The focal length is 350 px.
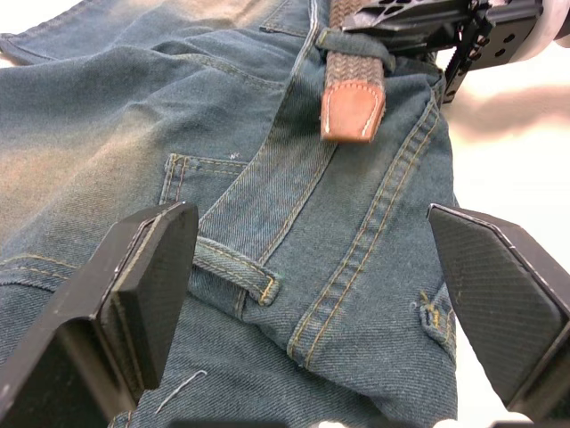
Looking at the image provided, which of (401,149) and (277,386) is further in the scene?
(401,149)

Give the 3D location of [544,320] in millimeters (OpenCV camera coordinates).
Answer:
(47, 20, 63)

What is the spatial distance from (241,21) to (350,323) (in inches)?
11.09

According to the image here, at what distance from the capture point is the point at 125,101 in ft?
0.810

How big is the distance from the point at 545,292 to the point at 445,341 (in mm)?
80

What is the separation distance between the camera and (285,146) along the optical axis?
21.2 centimetres

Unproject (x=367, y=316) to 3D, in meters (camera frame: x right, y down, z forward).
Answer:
(0.035, 0.044, 0.149)

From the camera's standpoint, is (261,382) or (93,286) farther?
(261,382)

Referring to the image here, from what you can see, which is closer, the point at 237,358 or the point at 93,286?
the point at 93,286

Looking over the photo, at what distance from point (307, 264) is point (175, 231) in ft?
0.305

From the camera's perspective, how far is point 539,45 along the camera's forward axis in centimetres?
20.7

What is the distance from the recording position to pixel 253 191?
199mm

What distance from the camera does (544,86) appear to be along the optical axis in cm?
27.1

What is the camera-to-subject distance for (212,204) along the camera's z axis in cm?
20.0

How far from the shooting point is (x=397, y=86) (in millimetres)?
216

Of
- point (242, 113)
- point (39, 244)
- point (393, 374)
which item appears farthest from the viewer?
point (242, 113)

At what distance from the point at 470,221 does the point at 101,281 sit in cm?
8.5

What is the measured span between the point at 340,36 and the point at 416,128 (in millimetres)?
71

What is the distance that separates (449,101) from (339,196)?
0.136 metres

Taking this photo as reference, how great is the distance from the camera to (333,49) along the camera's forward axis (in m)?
0.209

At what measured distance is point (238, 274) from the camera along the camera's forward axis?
0.158 meters

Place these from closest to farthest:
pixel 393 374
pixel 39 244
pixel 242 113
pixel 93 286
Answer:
1. pixel 93 286
2. pixel 393 374
3. pixel 39 244
4. pixel 242 113

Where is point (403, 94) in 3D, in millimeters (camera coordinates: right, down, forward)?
(73, -73, 216)
